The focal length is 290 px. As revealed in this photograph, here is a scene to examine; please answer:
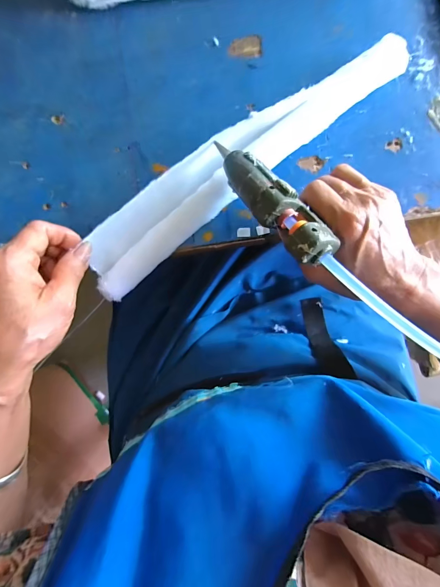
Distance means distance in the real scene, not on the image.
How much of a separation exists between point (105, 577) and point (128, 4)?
0.41 m

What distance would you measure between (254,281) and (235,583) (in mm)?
279

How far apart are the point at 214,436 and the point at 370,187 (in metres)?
0.21

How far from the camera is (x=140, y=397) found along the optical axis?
328 millimetres

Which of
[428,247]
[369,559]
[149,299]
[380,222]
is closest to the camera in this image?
[369,559]

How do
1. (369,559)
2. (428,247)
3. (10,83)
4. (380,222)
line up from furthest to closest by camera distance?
(428,247), (10,83), (380,222), (369,559)

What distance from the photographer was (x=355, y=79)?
25.2 cm

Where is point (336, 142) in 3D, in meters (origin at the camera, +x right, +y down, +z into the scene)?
(0.112, -0.144, 0.274)

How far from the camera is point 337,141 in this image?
274mm

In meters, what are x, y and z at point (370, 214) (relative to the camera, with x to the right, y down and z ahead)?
(0.103, -0.054, 0.195)

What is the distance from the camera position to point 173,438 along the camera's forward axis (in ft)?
0.62

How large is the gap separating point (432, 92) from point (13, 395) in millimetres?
447

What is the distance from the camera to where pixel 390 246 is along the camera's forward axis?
0.680 feet

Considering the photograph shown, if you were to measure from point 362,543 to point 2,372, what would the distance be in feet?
0.72

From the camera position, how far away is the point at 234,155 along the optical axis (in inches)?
8.63

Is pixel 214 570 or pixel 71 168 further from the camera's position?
pixel 71 168

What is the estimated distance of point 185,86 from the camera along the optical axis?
0.864ft

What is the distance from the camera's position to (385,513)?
0.15 meters

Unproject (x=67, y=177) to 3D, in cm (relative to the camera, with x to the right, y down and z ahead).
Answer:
(-13.7, -10.4, 25.7)

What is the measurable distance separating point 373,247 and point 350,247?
0.02 meters

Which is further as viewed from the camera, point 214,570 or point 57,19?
point 57,19

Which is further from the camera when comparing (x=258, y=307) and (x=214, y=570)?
(x=258, y=307)

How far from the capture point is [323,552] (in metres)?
0.14
